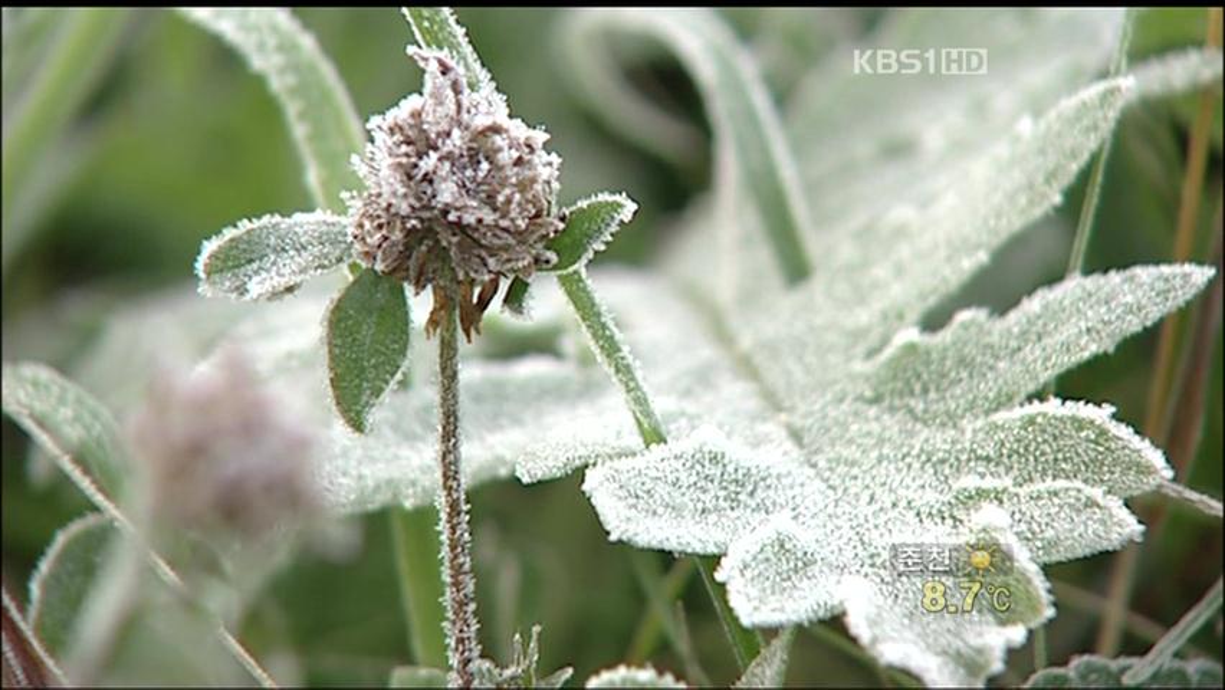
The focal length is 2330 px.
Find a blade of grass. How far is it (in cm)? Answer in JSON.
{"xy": [647, 430], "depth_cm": 26.3}
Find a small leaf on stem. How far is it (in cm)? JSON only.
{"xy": [365, 345], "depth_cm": 25.2}
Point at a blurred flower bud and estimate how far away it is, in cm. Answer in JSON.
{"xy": [223, 453], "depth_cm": 21.9}
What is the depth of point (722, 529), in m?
0.25
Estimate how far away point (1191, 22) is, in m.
0.36
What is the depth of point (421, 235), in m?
0.25
